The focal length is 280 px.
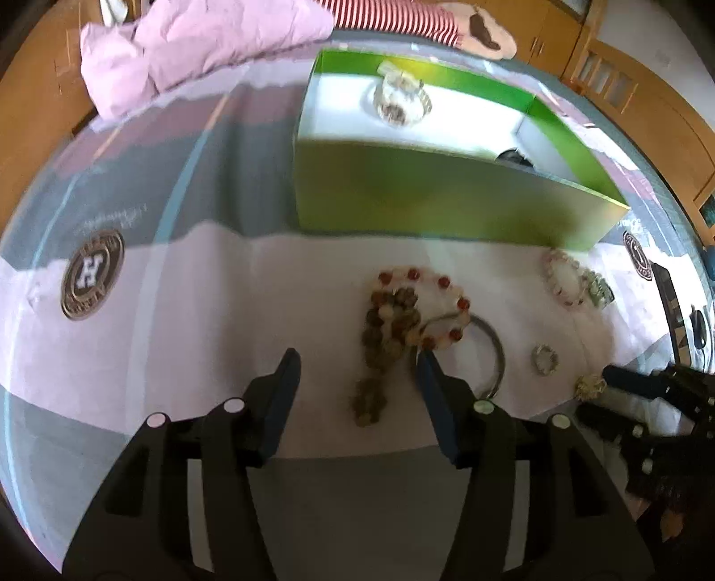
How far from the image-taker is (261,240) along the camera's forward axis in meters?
0.170

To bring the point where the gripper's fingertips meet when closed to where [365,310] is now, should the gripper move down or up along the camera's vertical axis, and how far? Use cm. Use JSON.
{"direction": "up", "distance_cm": 2.0}

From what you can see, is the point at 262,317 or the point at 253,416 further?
the point at 262,317

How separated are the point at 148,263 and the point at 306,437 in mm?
155

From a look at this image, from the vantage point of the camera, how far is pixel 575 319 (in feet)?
0.550

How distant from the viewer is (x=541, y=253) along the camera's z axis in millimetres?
194

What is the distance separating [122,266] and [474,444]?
0.760ft

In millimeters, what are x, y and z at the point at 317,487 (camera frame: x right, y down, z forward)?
(-19, 99, 106)

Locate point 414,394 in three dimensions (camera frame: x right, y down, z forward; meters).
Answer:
(0.031, 0.058, 0.135)

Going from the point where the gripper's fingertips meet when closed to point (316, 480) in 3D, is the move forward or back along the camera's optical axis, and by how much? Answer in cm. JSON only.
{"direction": "back", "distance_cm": 2.2}

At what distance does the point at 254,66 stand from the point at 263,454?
21.21 inches

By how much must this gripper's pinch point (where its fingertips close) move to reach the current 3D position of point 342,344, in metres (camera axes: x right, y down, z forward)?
(-0.007, -0.002, 0.014)

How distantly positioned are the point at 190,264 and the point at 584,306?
0.982 feet

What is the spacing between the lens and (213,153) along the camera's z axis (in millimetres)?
205

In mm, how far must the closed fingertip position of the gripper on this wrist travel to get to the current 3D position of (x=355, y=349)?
13

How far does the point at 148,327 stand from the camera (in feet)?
0.434

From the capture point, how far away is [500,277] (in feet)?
0.581

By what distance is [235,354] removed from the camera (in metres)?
0.130

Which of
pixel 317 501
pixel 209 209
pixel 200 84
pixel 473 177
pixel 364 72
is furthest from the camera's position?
pixel 200 84

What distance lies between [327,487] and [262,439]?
70 mm

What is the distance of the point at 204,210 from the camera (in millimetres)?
162

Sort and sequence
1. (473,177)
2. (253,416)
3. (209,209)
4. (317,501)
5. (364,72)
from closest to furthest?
(253,416) < (317,501) < (473,177) < (209,209) < (364,72)

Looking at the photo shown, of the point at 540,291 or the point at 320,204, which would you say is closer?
the point at 320,204

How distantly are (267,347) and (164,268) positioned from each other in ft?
0.306

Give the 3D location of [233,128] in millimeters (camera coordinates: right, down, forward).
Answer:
(-127, -159, 229)

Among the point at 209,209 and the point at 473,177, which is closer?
the point at 473,177

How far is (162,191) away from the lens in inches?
7.32
